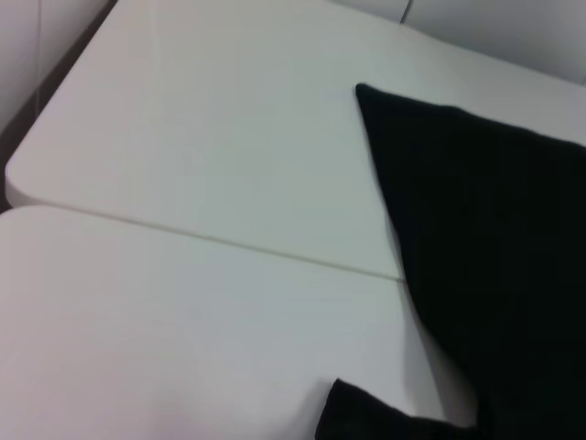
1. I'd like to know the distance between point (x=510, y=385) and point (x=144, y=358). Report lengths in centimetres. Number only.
21.2
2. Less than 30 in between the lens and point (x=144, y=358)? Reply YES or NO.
YES
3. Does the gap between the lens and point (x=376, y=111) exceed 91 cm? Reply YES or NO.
NO
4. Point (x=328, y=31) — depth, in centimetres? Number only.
72.4
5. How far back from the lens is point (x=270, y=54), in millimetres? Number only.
611
